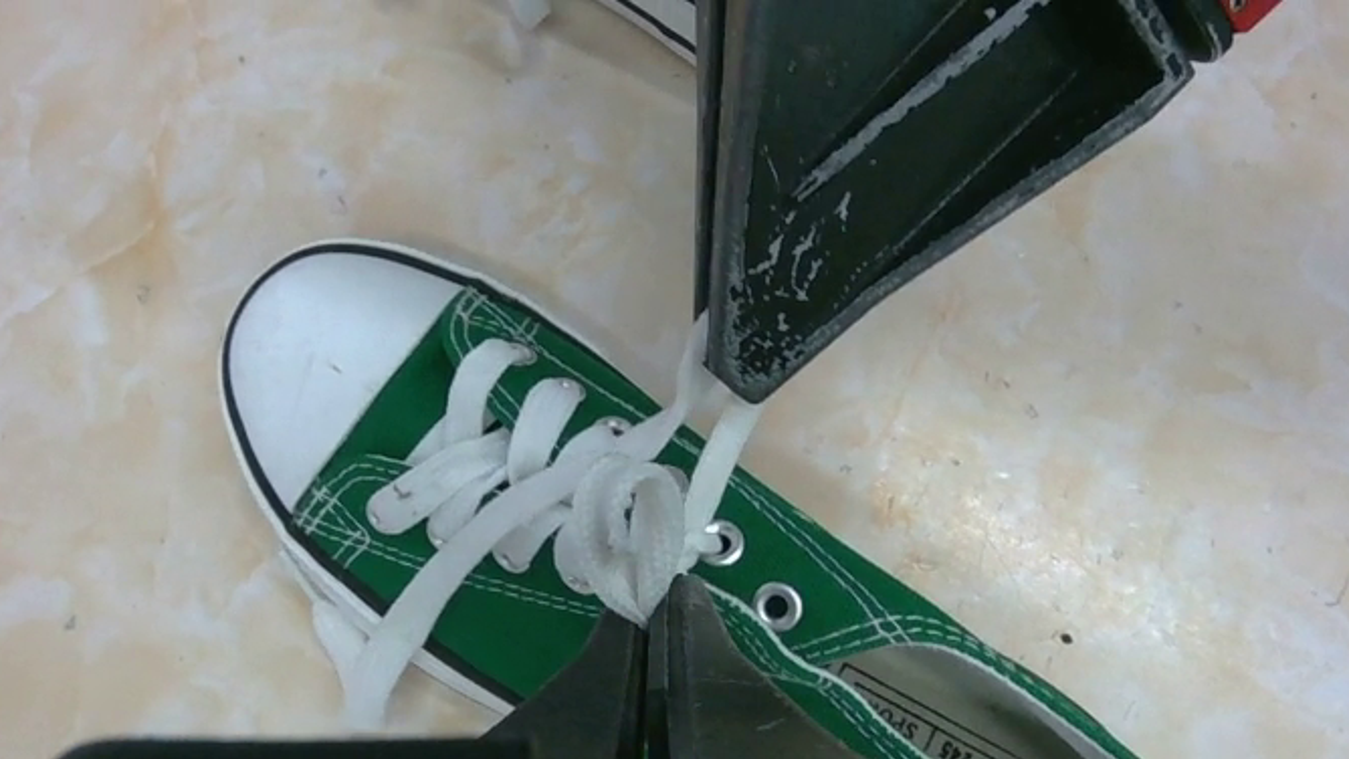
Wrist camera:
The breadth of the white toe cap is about 5.9 centimetres.
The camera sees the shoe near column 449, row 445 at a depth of 19.6 centimetres.
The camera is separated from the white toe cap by 21.4 centimetres.
